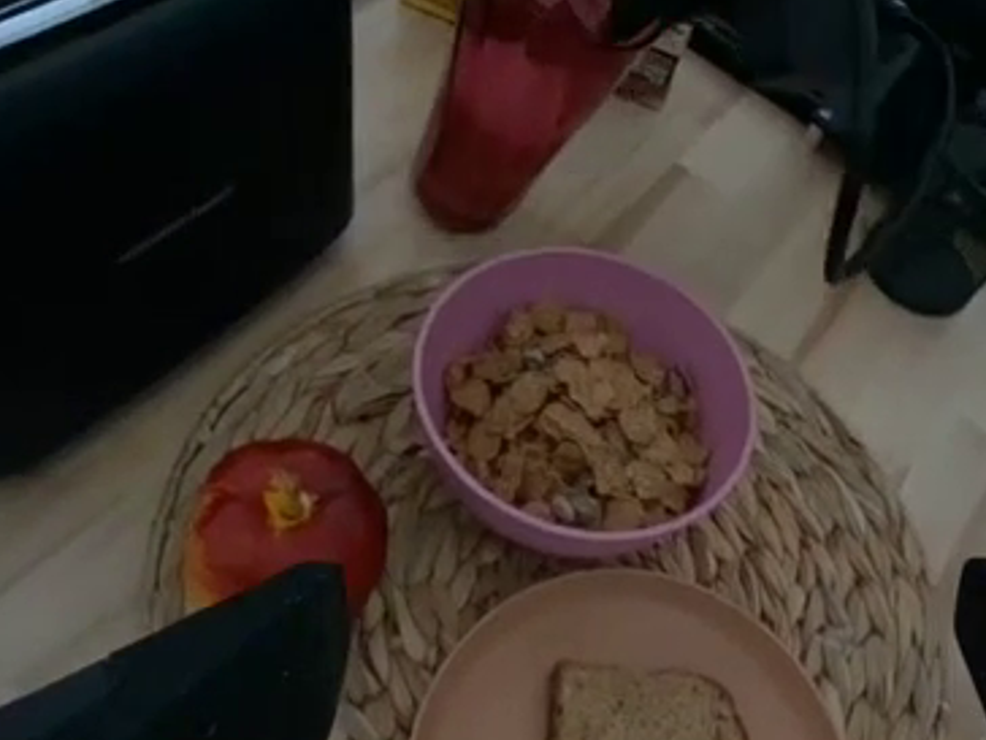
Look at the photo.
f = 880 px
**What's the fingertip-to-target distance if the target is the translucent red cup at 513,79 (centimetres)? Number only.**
37.4

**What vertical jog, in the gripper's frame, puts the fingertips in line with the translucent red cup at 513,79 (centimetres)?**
up by 8.0

